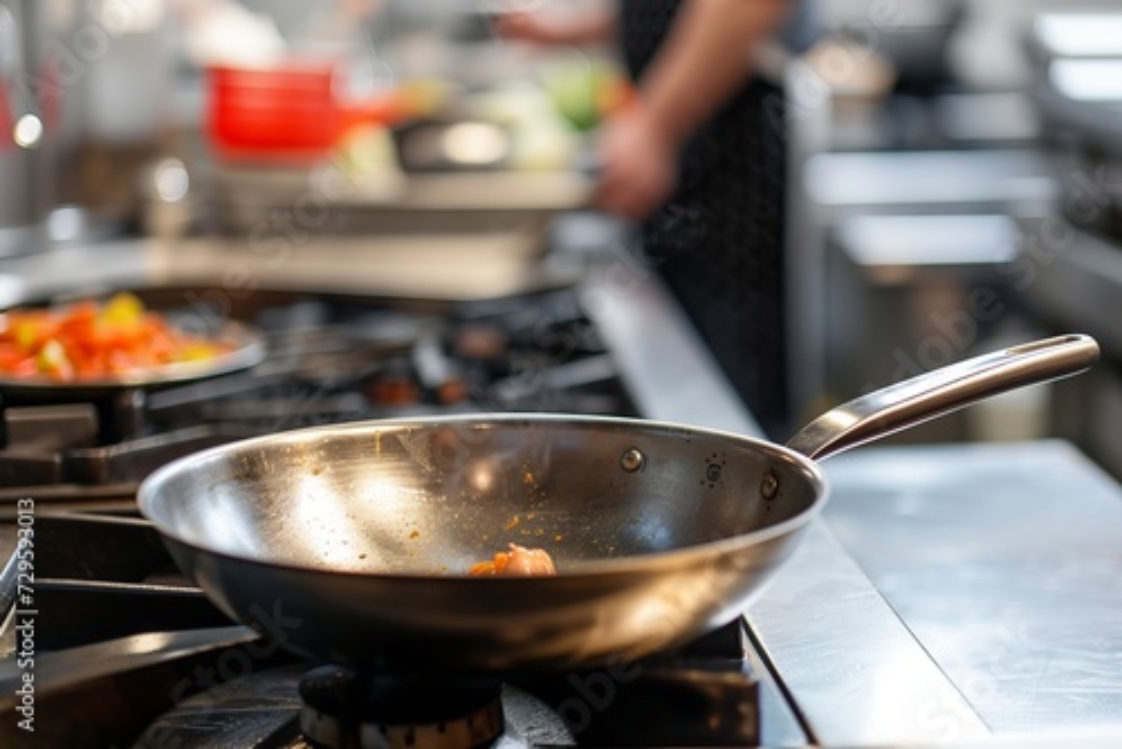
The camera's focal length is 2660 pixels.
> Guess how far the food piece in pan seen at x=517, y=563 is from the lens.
1074 mm.
